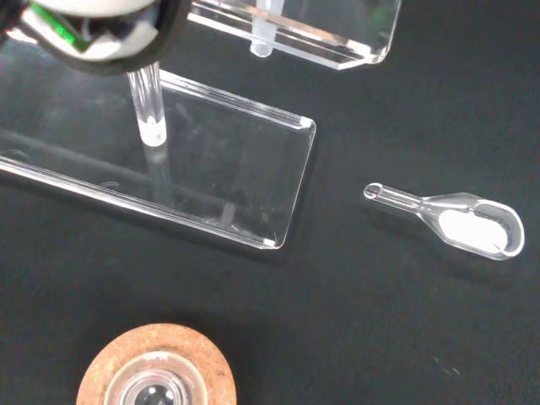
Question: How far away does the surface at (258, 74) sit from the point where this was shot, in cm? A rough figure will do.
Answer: 36 cm or so.

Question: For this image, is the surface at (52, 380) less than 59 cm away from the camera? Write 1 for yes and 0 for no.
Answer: 1

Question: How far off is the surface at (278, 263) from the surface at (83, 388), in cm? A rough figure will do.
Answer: Roughly 13 cm.

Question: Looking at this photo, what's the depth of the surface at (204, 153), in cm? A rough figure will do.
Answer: The depth is 34 cm.

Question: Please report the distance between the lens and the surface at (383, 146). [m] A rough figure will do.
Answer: I'd estimate 0.36 m.

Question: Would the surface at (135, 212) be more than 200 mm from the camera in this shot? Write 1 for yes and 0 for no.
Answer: 1

